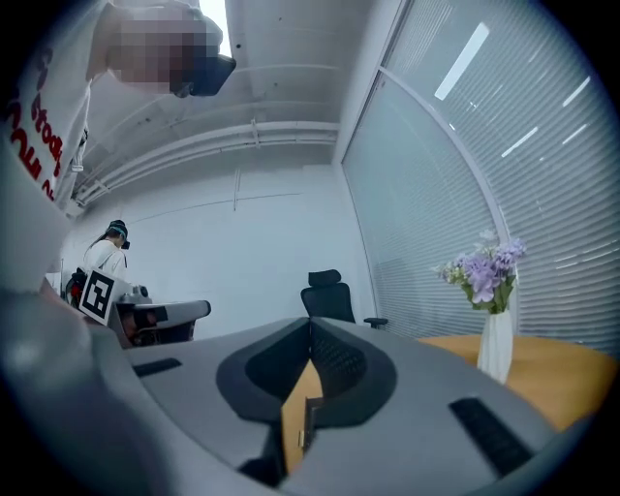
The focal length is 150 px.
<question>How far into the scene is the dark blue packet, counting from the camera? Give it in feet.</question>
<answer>Not in frame</answer>
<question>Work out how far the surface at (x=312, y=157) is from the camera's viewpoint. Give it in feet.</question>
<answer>5.7 feet</answer>
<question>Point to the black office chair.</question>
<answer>(x=327, y=290)</answer>
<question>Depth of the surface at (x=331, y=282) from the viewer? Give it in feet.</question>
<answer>4.3 feet</answer>
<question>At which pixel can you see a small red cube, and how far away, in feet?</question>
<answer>Not in frame</answer>
